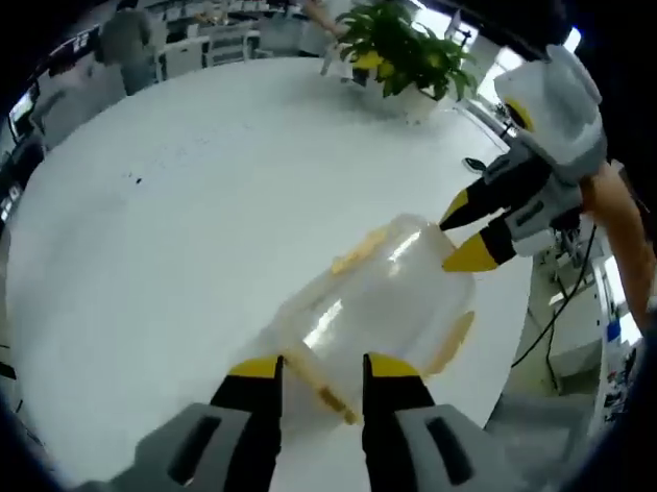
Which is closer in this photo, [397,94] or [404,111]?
[397,94]

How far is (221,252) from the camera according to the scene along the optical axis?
21.2 cm

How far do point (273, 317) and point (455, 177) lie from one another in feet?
1.527

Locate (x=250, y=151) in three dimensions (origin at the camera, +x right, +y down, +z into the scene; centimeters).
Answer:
(-11.8, -14.6, 30.1)

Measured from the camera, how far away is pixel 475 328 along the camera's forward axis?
0.236m

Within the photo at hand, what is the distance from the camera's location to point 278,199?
0.866 feet

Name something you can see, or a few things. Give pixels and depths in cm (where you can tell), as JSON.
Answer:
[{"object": "person", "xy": [129, 43]}, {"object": "white bench", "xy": [181, 225], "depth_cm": 21.5}]

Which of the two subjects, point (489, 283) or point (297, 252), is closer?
point (297, 252)

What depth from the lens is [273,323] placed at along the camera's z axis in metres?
0.190

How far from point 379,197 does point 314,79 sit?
539mm

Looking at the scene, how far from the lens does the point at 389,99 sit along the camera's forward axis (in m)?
0.442

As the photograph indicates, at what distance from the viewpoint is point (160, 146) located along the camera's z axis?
27.2 cm

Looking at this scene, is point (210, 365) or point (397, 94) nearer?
point (210, 365)

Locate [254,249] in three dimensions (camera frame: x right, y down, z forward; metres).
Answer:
(-0.077, 0.004, 0.223)

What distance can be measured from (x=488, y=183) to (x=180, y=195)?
1.110 ft

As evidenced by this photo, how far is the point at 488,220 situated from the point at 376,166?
0.888ft

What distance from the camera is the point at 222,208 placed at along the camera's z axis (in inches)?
9.40

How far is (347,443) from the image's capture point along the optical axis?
0.142 m
